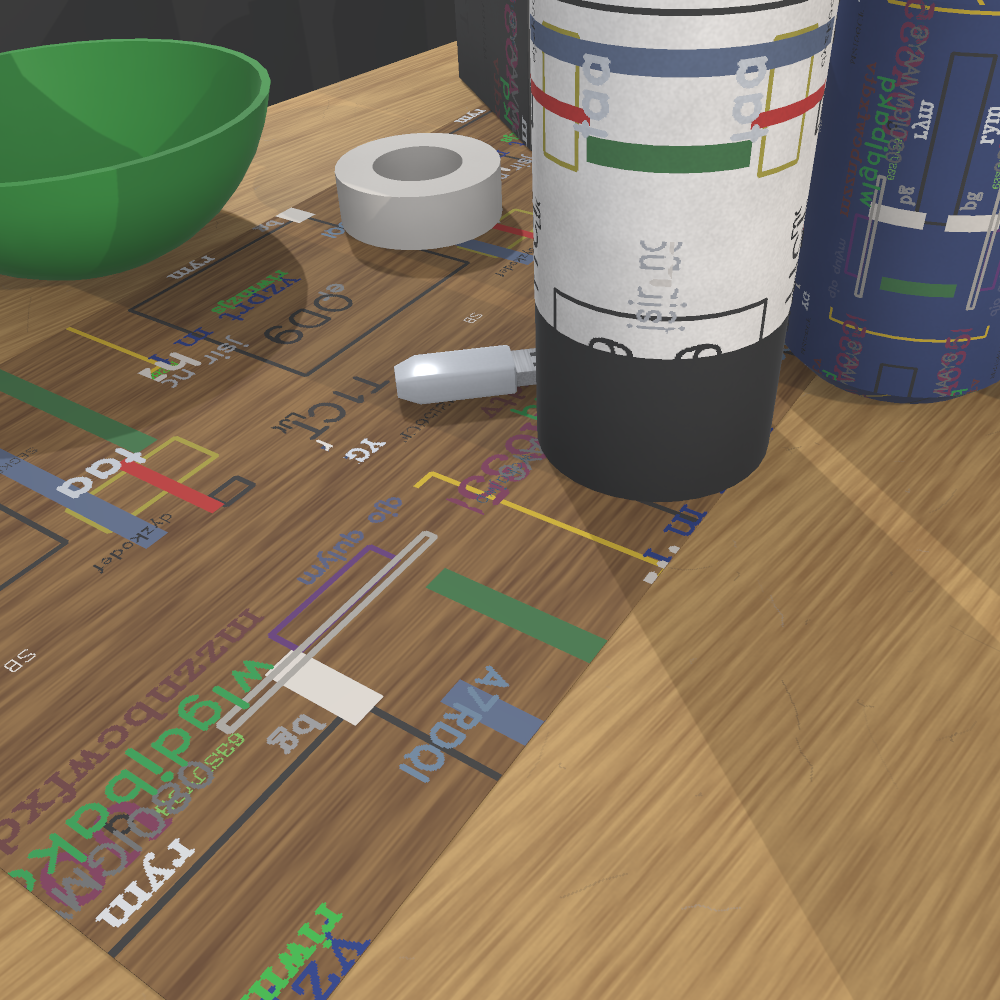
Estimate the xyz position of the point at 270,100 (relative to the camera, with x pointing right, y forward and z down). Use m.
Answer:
(-0.181, 0.824, -0.315)

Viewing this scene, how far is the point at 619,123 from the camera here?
0.20 m

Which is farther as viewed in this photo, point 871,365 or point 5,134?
point 5,134

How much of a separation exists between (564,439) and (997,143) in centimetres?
11.5

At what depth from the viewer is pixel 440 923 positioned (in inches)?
6.71

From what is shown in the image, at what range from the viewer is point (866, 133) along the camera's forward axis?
9.39 inches

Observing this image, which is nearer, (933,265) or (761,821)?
(761,821)

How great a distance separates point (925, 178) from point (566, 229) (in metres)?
0.09

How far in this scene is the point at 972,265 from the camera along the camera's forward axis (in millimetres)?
246

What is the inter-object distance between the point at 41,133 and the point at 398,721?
12.19 inches

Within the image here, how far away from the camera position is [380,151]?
380 mm

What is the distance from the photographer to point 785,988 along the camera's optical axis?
160mm

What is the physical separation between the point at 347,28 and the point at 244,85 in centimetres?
53.0

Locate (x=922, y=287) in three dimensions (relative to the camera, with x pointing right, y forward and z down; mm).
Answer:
(101, 251, -51)

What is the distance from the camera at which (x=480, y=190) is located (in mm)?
357

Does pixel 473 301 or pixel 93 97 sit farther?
pixel 93 97

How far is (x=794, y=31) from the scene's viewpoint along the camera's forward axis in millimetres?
187

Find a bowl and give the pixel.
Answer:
[112, 125]
